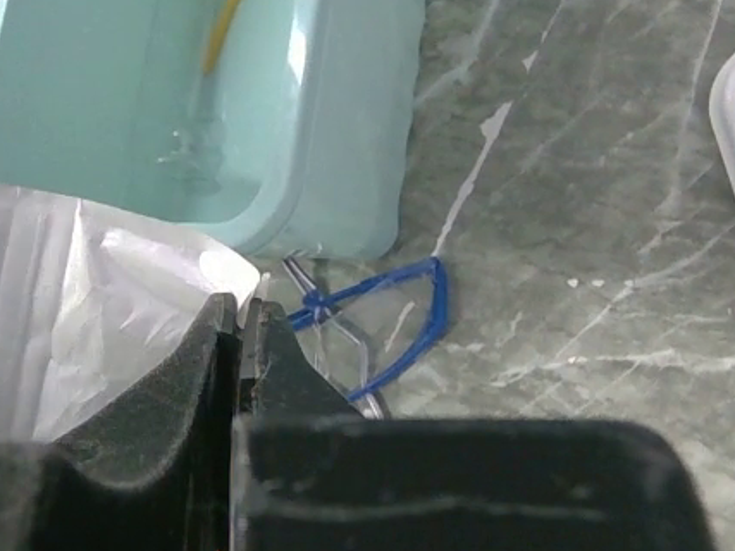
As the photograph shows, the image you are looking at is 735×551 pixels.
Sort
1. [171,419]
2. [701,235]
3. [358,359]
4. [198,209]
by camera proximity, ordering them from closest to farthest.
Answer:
1. [171,419]
2. [701,235]
3. [358,359]
4. [198,209]

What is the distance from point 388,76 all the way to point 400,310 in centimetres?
12.1

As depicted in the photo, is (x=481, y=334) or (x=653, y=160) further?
(x=481, y=334)

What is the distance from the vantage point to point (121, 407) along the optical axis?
8.6 centimetres

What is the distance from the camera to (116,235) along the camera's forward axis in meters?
0.16

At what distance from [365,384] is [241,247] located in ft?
0.48

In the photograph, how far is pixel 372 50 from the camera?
340 mm

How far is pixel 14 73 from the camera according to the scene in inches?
14.91

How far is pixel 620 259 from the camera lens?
35.3 centimetres

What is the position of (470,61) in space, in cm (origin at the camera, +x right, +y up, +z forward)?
(5.5, 11.6, 40.4)

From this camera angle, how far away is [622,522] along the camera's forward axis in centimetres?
3.3

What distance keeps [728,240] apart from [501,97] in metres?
0.13

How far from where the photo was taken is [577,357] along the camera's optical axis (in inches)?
13.98

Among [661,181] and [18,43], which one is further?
[18,43]

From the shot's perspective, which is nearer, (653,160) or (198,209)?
(653,160)

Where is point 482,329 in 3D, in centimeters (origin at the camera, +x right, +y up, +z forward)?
(5.5, -2.6, 37.6)

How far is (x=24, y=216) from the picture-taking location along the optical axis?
0.17 m

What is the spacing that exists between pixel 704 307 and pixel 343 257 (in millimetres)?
163

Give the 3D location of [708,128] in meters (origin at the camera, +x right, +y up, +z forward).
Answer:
(0.150, 0.066, 0.345)

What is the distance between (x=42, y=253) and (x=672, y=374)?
270 millimetres

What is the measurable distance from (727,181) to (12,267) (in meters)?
0.30

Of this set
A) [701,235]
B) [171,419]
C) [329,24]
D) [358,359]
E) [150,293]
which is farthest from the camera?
[358,359]

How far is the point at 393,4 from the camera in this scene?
35.9 cm
